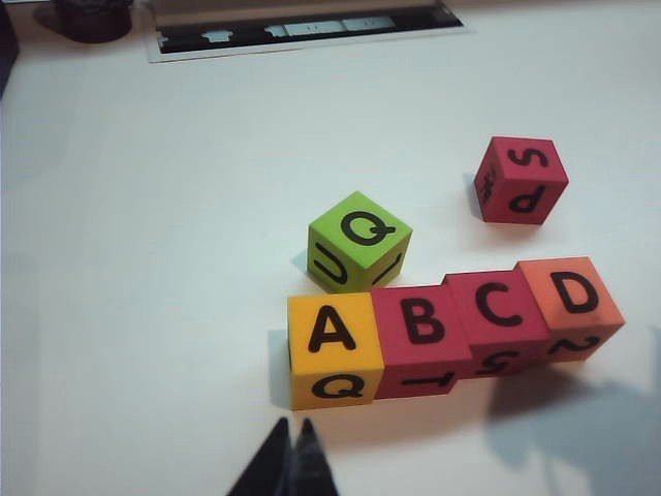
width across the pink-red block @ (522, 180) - 2.9 inches
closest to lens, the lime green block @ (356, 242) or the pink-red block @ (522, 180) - The lime green block
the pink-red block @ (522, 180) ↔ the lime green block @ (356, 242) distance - 5.7 inches
